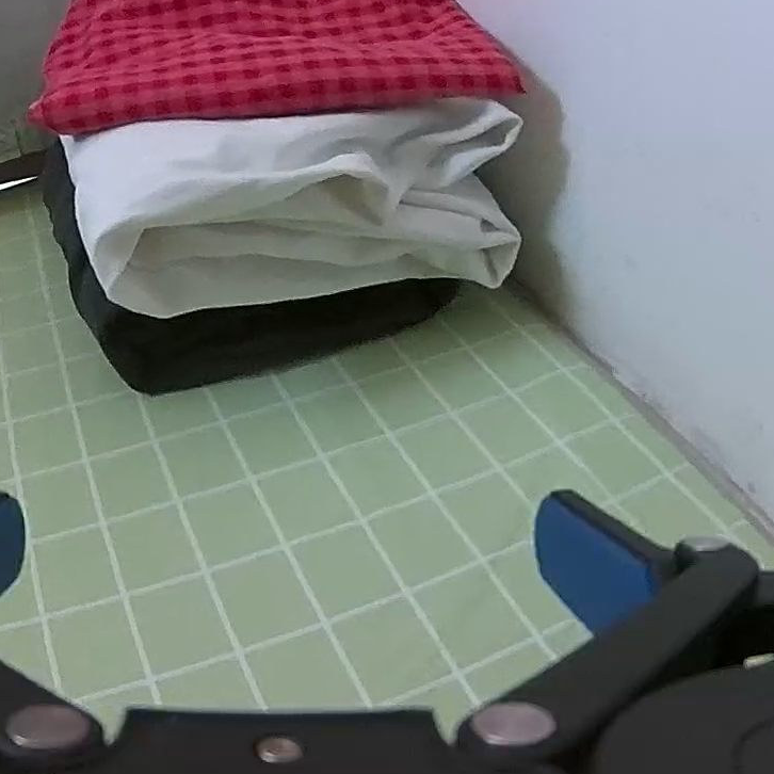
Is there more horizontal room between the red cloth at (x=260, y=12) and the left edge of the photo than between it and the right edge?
no
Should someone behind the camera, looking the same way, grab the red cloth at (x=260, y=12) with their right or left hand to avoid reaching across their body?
left
